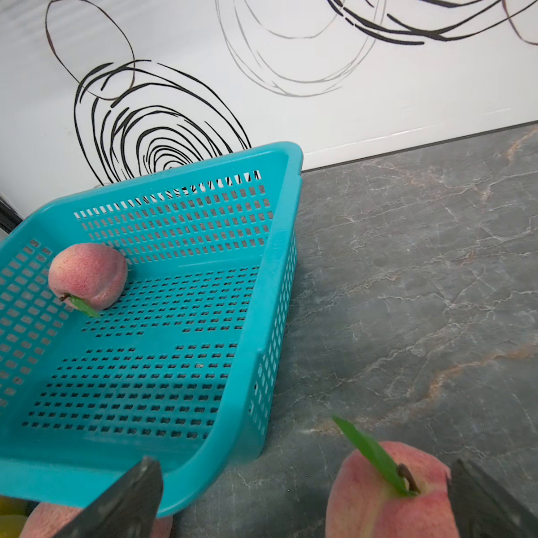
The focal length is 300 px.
Could you tell me how far to the left or right the turquoise basket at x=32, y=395 is from the fingers?
(a) right: 29.0 cm
(b) left: 29.0 cm
=> (b)
in gripper-cam coordinates, is the green leaf at x=364, y=441 an up move or a down move?
(a) up
(b) down
=> (b)
What lateral offset do the fingertips have to make up to be aligned with the green leaf at x=364, y=441?
(a) left: 2.5 cm
(b) right: 2.5 cm
=> (b)
If the gripper moves 8.3 cm in the direction it points, is it still short of the turquoise basket, or not?
(a) No
(b) Yes
=> (b)
Tell me whether the jaws would still fall short of the green leaf at x=364, y=441 once pushed 1 cm along their axis.
(a) No
(b) Yes
=> (b)
